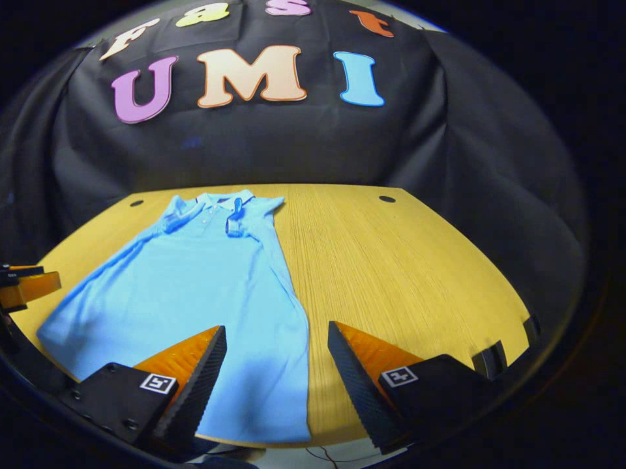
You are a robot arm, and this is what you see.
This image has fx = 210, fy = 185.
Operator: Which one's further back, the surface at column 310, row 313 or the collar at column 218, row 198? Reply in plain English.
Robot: Between the surface at column 310, row 313 and the collar at column 218, row 198, the one lying at greater depth is the collar at column 218, row 198.
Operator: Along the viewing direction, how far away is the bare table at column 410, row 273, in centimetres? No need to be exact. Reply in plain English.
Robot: Looking through the camera, the bare table at column 410, row 273 is about 32 cm away.
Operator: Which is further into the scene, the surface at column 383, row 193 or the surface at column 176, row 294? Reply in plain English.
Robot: Between the surface at column 383, row 193 and the surface at column 176, row 294, the greater distance from the camera belongs to the surface at column 383, row 193.
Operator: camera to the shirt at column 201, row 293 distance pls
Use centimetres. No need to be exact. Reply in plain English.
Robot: Along the camera's viewing axis, the shirt at column 201, row 293 is 25 cm out.
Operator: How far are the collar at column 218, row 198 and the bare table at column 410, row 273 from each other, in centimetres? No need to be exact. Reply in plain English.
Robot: The estimated distance from the bare table at column 410, row 273 to the collar at column 218, row 198 is 50 cm.
